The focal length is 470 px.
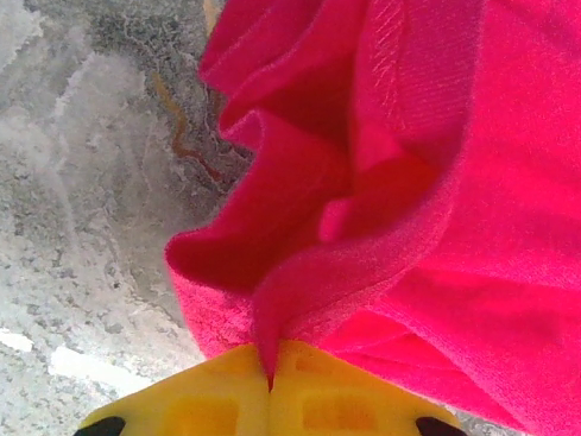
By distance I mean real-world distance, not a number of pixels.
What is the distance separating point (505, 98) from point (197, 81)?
0.232 ft

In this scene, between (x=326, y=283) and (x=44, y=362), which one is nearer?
(x=326, y=283)

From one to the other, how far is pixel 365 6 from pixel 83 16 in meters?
0.058

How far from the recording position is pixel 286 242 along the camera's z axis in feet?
0.322

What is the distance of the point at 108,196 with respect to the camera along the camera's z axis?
10.3 centimetres

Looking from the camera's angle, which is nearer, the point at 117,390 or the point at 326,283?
the point at 326,283

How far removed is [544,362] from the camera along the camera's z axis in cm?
11.5

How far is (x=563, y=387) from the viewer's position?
117 millimetres

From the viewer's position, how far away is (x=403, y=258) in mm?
89

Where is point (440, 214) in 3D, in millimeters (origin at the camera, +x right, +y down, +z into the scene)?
(29, -1, 92)

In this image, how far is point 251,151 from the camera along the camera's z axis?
11.0cm

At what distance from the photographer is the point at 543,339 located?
11.7 centimetres

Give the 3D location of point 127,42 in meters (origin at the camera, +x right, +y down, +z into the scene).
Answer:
(-0.034, -0.037, 0.095)

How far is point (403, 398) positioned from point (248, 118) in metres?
0.060

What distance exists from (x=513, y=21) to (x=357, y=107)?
4.4 cm

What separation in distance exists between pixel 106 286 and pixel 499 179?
0.096m

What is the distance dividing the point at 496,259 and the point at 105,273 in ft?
0.298

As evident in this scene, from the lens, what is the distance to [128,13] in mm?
93

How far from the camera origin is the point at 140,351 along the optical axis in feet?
0.380

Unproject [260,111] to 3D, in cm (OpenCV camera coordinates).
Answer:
(-0.6, -2.2, 9.4)
